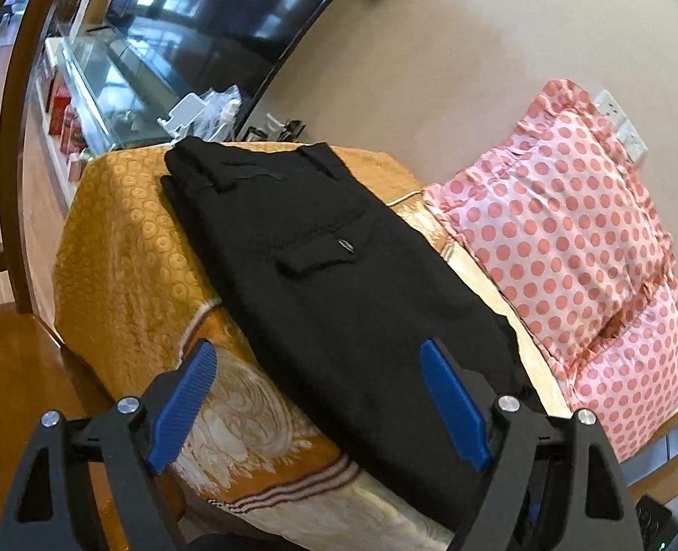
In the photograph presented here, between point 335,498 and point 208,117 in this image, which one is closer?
point 335,498

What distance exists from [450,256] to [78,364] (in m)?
0.57

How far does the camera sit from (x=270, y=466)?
146mm

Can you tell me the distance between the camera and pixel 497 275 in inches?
19.87

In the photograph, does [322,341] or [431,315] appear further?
[431,315]

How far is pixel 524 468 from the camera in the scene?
4.8 cm

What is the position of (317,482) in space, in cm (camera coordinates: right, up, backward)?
(-1.0, -11.0, -13.4)

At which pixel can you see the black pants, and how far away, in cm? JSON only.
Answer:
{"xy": [330, 288], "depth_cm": 16.4}

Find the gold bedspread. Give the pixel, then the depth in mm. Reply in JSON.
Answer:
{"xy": [123, 248], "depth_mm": 152}

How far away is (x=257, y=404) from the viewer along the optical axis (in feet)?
0.44

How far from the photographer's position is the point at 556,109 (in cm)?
45.0

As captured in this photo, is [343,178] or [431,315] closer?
[431,315]

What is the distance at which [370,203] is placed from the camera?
0.878 feet

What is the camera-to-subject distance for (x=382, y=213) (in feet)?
0.88

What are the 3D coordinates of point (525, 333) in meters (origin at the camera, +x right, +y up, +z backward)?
(0.344, -0.109, -0.480)

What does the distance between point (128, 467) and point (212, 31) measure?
89.5 cm

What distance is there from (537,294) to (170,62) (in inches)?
44.12

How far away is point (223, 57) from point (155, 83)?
33.9 centimetres

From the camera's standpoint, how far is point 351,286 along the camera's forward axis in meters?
0.18
